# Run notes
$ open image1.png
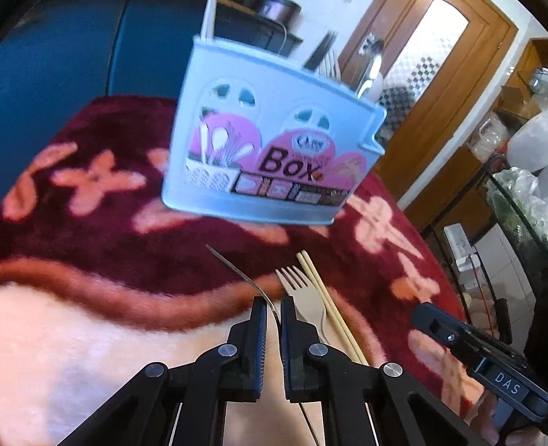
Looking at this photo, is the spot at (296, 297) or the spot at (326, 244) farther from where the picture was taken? The spot at (326, 244)
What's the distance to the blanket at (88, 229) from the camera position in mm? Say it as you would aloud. One hundred thirty-nine millimetres
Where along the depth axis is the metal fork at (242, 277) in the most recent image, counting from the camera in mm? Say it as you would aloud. One hundred sixty-six millimetres
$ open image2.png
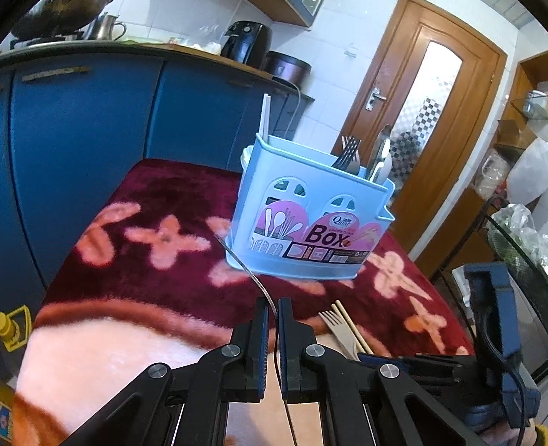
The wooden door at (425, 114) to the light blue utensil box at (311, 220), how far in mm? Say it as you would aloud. One thousand five hundred thirty-nine millimetres
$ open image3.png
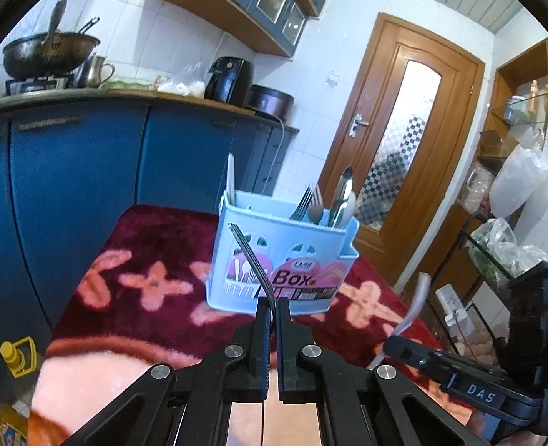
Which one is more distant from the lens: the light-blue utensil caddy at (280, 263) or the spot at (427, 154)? The spot at (427, 154)
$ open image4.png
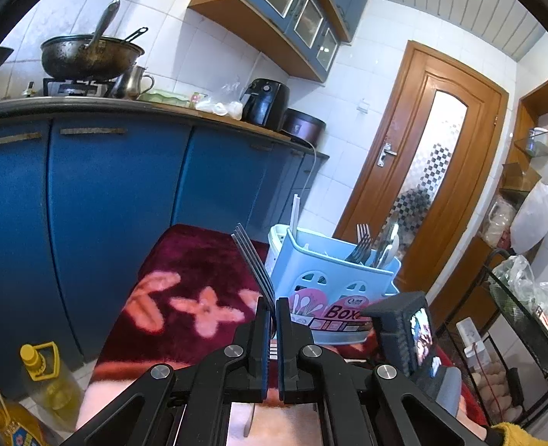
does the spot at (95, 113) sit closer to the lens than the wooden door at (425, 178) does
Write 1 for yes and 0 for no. 1
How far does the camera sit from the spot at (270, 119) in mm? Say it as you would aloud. One thousand one hundred fifty-nine millimetres
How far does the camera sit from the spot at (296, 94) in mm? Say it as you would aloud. One thousand six hundred sixty-three millimetres
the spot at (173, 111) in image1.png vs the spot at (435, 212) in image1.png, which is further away The spot at (435, 212) in image1.png
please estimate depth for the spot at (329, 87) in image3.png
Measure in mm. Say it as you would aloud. One thousand four hundred forty millimetres
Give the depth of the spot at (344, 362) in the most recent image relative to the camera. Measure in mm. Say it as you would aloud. Sixty-eight millimetres
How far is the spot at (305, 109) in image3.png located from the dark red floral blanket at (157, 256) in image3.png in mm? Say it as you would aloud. One thousand five hundred thirty-seven millimetres
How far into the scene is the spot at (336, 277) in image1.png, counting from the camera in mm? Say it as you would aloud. Two hundred four millimetres
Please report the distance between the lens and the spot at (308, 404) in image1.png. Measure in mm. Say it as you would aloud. One hundred fifteen millimetres
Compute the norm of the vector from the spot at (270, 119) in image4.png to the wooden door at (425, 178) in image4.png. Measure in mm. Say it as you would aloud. One thousand ninety-one millimetres
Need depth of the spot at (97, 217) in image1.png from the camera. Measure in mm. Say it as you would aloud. One hundred fifty-one millimetres
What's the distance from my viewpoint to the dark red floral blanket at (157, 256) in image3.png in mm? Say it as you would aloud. Three hundred forty millimetres
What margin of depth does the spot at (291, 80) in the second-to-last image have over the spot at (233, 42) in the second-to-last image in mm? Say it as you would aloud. Two hundred sixty-nine millimetres
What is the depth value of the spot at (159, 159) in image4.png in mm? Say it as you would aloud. Five hundred thirty-four millimetres
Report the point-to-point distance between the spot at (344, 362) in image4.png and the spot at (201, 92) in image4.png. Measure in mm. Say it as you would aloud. One thousand three hundred twenty-three millimetres
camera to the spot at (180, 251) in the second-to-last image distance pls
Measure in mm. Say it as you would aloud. Three hundred seventy-three millimetres
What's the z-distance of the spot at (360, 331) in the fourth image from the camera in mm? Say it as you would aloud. Three hundred twenty-four millimetres
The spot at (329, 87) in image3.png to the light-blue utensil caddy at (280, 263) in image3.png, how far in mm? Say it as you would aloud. One thousand five hundred eighty millimetres
